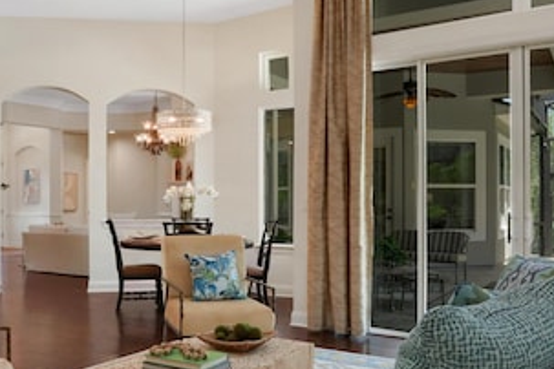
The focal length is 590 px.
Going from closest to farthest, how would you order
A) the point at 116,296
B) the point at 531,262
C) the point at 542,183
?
the point at 531,262 → the point at 542,183 → the point at 116,296

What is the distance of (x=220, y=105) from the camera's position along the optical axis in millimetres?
8022

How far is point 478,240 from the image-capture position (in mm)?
5361

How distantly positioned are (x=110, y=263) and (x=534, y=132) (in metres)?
5.14

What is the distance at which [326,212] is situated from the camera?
18.2ft

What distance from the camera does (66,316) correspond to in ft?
18.9

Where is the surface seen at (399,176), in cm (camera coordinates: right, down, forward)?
(109, -7, 565)

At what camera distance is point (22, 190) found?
13091 millimetres

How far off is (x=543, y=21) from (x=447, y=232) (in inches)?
73.1

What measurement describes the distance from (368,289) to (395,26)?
2.39 m

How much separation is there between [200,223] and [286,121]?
1.93 m

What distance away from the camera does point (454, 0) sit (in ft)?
17.5

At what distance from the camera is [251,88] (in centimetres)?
781

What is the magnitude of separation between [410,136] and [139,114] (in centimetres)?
788

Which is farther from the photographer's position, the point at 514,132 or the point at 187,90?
the point at 187,90

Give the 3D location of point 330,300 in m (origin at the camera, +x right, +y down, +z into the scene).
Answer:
(0.46, 1.07, 5.52)

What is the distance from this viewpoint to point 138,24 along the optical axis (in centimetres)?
787

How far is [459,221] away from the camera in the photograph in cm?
543

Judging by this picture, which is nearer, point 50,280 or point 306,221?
point 306,221

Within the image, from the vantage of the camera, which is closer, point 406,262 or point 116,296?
point 406,262

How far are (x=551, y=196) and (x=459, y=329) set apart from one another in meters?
3.94

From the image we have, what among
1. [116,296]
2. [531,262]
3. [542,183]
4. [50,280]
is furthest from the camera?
[50,280]

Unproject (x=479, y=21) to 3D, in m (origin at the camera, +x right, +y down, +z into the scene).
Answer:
(1.62, -1.33, 5.15)
